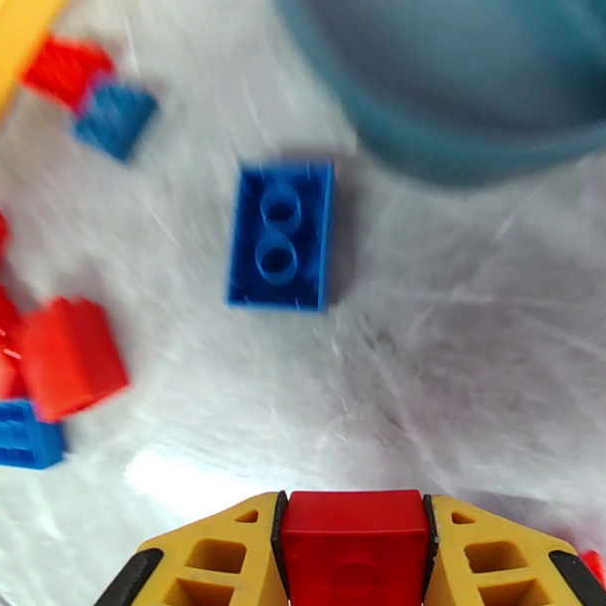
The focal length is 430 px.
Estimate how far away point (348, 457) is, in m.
0.149
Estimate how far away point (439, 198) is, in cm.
15.1
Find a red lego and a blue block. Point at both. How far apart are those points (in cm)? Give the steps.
Red lego: pixel (354, 545), depth ≈ 7.0 cm
Blue block: pixel (285, 202), depth ≈ 13.4 cm
Gap across the image ≈ 8.2 cm
Depth gap = 13.4 − 7.0 = 6.4 cm
Straight-line distance = √(gap across the image² + depth gap²) = √(8.2² + 6.4²) = 10.4 cm
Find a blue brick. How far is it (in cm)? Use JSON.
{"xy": [119, 110], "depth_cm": 14.0}
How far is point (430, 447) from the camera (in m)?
0.147
